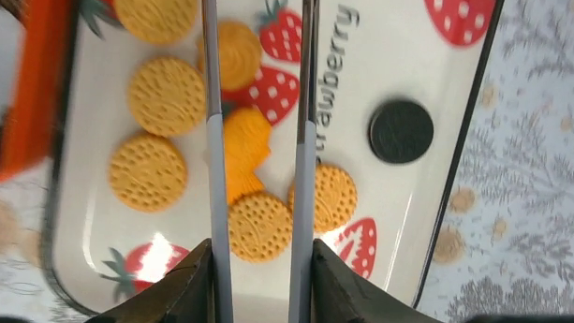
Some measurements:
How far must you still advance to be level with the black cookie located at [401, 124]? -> about 13.7 centimetres
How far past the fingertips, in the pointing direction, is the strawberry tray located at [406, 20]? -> about 19.0 centimetres
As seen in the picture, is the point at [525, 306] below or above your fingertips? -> below
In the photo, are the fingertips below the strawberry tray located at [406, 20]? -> yes
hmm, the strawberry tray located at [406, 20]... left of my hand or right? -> right
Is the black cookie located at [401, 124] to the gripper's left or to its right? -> right
